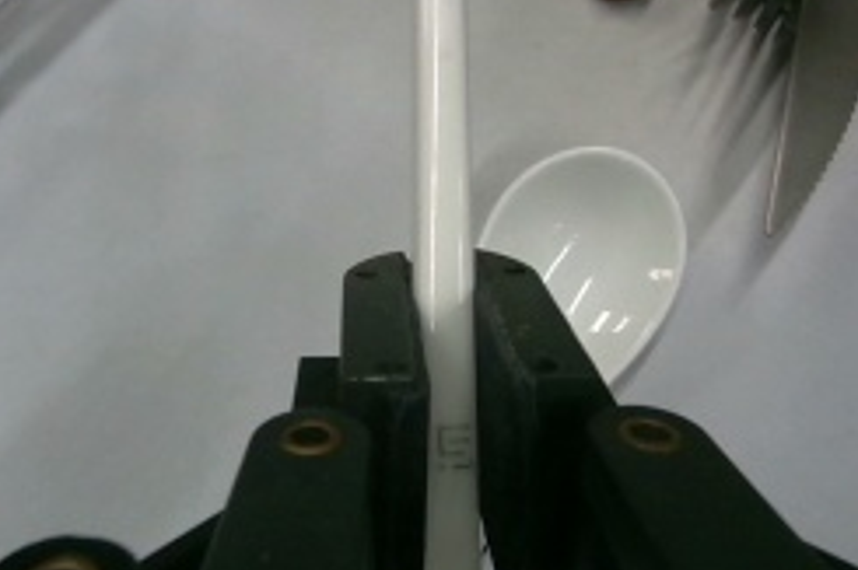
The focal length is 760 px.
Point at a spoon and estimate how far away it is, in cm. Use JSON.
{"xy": [586, 218], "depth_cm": 16.4}
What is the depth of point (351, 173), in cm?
18.2
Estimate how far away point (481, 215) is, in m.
0.180
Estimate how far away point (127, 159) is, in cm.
18.2
